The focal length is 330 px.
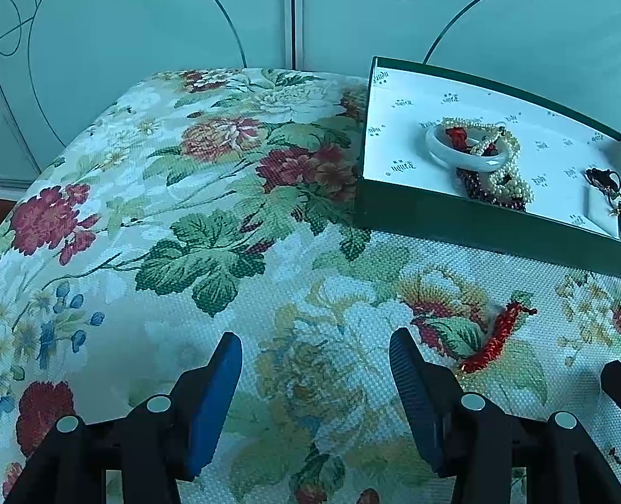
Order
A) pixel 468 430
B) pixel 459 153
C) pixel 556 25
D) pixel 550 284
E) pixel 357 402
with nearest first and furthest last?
pixel 468 430 → pixel 357 402 → pixel 550 284 → pixel 459 153 → pixel 556 25

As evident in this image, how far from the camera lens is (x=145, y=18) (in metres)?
0.338

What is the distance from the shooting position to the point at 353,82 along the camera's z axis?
12.58 inches

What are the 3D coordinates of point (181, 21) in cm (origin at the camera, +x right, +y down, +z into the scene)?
(-17.5, -31.1, 34.2)

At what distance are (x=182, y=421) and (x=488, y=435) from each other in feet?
0.246

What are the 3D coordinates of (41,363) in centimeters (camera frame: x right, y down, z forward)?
(-15.1, 6.1, 13.1)

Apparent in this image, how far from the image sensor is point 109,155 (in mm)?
242

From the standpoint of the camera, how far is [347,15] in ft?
1.021

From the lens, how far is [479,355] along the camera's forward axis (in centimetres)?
13.4

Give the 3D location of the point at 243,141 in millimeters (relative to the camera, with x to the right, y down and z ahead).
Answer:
(-53, -87, 246)

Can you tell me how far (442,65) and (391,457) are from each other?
1.309ft

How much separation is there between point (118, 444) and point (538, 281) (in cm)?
21.5

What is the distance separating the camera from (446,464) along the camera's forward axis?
6.2 centimetres

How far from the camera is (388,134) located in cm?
24.9

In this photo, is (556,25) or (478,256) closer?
(478,256)

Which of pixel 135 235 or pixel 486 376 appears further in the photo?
pixel 135 235

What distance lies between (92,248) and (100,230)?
0.59 inches

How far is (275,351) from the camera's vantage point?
14.2 cm

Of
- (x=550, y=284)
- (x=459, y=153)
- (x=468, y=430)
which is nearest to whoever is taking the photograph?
(x=468, y=430)

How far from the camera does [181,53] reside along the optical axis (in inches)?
14.97

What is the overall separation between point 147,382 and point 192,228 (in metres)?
0.093

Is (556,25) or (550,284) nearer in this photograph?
(550,284)

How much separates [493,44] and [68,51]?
0.645 m
